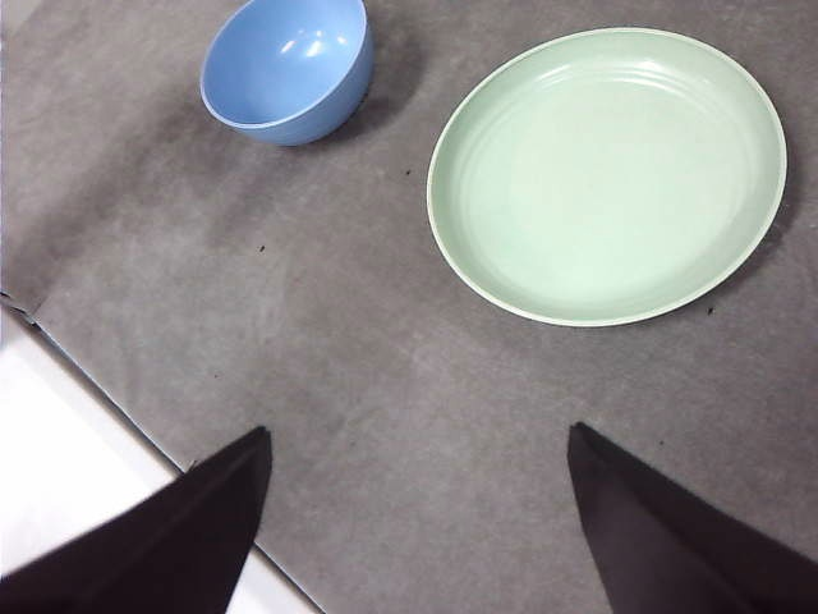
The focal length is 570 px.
In the wrist camera image, what side-to-side and up-down translation aligns the tool tip with the plate at (607, 173) (meters)? Positive means right and down.
=> 0.117, -0.018
How big is the gap between the gripper tips and the bowl at (290, 67) (meters)?
=> 0.439
How far in front of the tool tip does the plate at (607, 173) sit along the approach axis, ignoring sideways offset (meters)?
=> 0.262
